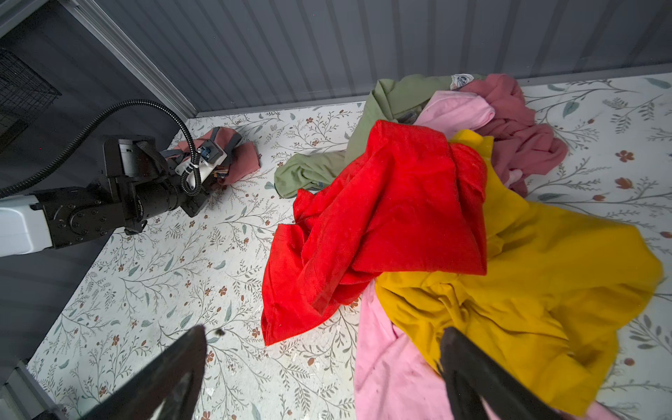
Prompt: Estimate the distance from the fingertips to the cloth at [570, 280].
Response: Around 247mm

Prompt: What's the approach-axis offset to the red garment at [397, 215] from the fingertips?
Response: Around 139mm

Prompt: Estimate how far the red garment at [397, 215] sits to the left or right of the gripper tips.
Response: 75mm to the right

